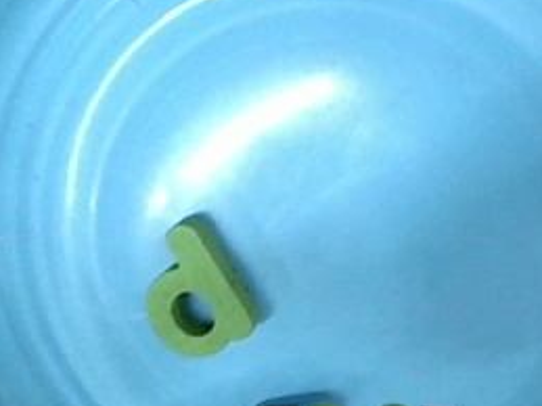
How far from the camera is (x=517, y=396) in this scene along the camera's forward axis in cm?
19.9

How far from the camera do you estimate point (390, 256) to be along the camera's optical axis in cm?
19.9

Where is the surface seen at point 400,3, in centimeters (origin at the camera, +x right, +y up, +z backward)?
(3.0, 4.6, -18.2)

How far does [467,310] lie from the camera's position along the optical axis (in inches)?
7.77

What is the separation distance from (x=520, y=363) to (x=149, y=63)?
116 millimetres

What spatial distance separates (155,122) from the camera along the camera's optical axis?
0.667 feet

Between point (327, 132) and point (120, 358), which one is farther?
point (120, 358)

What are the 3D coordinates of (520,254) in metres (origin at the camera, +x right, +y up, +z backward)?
(0.060, -0.013, -0.191)

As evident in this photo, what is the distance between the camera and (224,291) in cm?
20.3

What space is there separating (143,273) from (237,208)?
1.20 inches

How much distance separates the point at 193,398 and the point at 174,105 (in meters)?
0.077

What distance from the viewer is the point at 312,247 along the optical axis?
20.3 cm

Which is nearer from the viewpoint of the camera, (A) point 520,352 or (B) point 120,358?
(A) point 520,352

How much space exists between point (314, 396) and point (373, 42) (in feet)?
0.301

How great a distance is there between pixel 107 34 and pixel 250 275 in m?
0.067

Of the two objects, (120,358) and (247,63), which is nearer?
(247,63)

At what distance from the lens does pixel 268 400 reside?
0.706 ft

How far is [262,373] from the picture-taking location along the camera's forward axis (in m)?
0.214

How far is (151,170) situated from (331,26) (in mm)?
57

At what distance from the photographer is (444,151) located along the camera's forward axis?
189 millimetres

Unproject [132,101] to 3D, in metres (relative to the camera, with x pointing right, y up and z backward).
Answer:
(-0.033, 0.025, -0.203)
